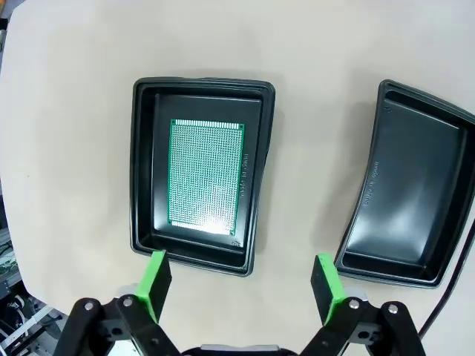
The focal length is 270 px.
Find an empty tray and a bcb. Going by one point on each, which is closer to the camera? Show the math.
Empty tray: at (407, 192), depth ≈ 23.9 cm
Bcb: at (205, 179), depth ≈ 27.9 cm
Depths: 23.9 < 27.9
Closer to the camera: empty tray
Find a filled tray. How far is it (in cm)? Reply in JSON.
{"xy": [142, 170], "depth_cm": 27.1}
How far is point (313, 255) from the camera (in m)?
0.275
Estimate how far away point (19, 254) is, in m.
0.392
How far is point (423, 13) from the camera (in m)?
0.193
